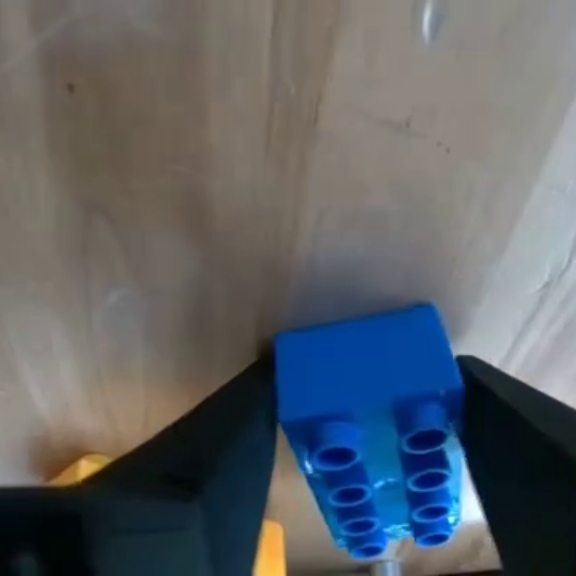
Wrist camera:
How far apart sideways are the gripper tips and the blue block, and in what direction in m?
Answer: 0.002 to the left
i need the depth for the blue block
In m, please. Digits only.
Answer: 0.086
